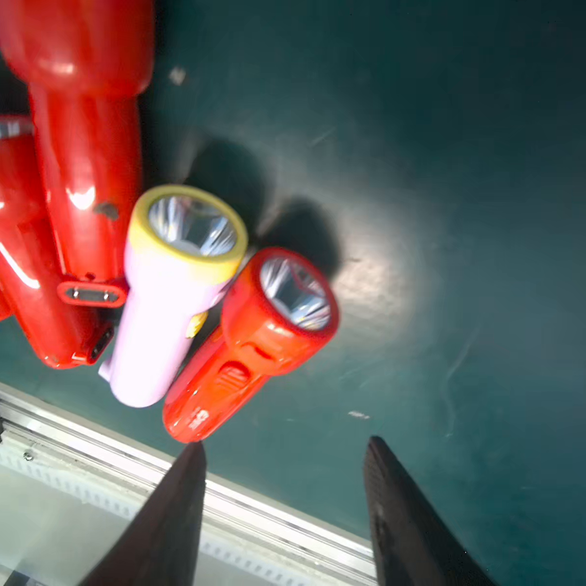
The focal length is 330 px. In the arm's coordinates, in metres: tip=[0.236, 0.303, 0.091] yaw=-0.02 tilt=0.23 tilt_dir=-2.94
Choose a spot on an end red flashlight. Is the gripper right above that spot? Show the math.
End red flashlight: pixel (78, 47)
Where the gripper would land: (310, 364)
Offset right in the image ≈ -0.073 m
Offset up in the image ≈ 0.100 m
Image right, in the arm's axes = (cos(yaw), sin(yaw)) = (cos(-0.02), sin(-0.02)) = (1.000, -0.020)
Image up, in the arm's axes = (-sin(yaw), cos(yaw)) = (0.020, 1.000)
Move = offset right × image right + offset up × image up = -0.073 × (1.000, -0.020) + 0.100 × (0.020, 1.000) = (-0.071, 0.101) m
Target = tip + move = (0.236, 0.303) + (-0.071, 0.101) = (0.165, 0.404) m
Length of the move = √((-0.071)² + 0.101²) = 0.123 m
Lined up (within 0.02 m)? 0.123 ≥ 0.02, so no
